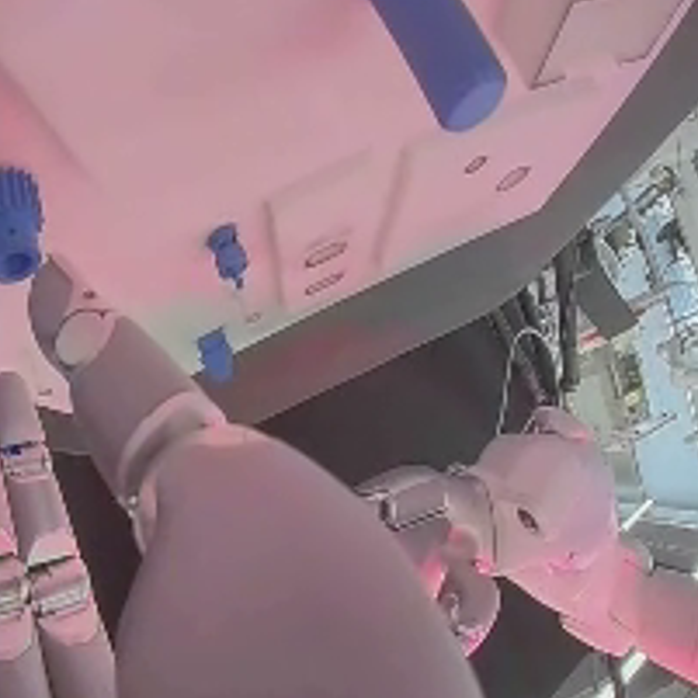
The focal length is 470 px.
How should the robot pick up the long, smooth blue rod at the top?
Grip it gently around its sides.
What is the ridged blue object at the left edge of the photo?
It looks like a small blue gear with long teeth and a hole in its end.
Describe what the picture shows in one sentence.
Pink-tinted robot hands and an arm are in front of a pale board with recessed areas and several blue parts on it, with cables and equipment in the background.
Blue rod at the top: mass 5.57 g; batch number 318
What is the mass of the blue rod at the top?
5.57 g
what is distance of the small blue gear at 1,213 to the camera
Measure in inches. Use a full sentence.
Relative to the camera, the small blue gear at 1,213 sits at a depth of 3.9 inches.
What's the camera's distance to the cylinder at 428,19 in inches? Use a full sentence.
The scene depth at the cylinder at 428,19 is 3.7 inches.
